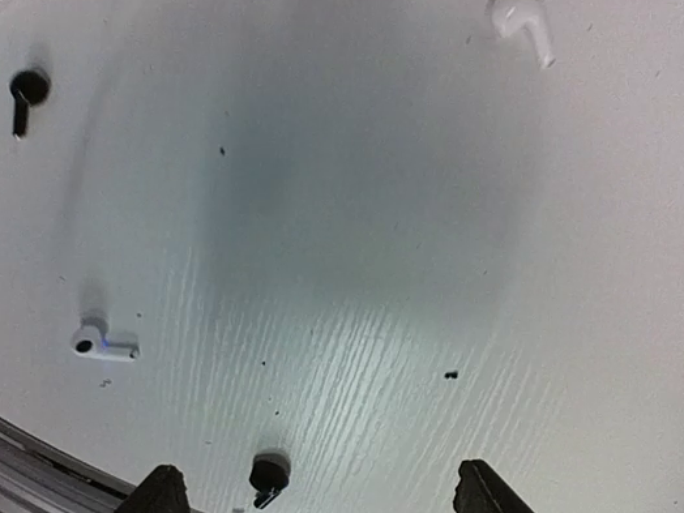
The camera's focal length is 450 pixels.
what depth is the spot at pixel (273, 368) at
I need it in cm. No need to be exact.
18
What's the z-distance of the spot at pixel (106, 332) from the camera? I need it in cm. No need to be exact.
18
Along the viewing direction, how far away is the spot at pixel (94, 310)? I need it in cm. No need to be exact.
18
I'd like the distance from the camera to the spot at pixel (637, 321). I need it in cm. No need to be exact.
17
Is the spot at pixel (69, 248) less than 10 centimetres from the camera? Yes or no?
No
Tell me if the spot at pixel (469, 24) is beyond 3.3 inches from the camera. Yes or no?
Yes
